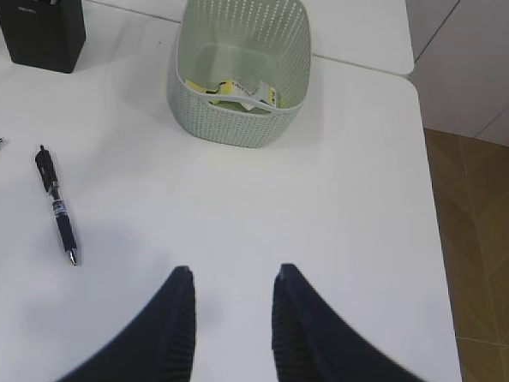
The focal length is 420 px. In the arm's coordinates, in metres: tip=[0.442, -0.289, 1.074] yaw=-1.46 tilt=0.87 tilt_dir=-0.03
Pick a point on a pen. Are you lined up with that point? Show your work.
Pen: pixel (43, 158)
Going straight down, the gripper lands at: (171, 352)
Offset right in the image ≈ -0.146 m
Offset up in the image ≈ 0.197 m
Image right, in the arm's axes = (cos(yaw), sin(yaw)) = (cos(-1.46), sin(-1.46)) = (0.111, -0.994)
Image up, in the arm's axes = (-sin(yaw), cos(yaw)) = (0.994, 0.111)
Move = offset right · image right + offset up · image up = -0.146 · (0.111, -0.994) + 0.197 · (0.994, 0.111) = (0.180, 0.167) m
Target = tip + move = (0.442, -0.289) + (0.180, 0.167) = (0.622, -0.122) m
Length of the move = √(0.180² + 0.167²) = 0.246 m
Lined up (within 0.02 m)? 0.246 ≥ 0.02, so no
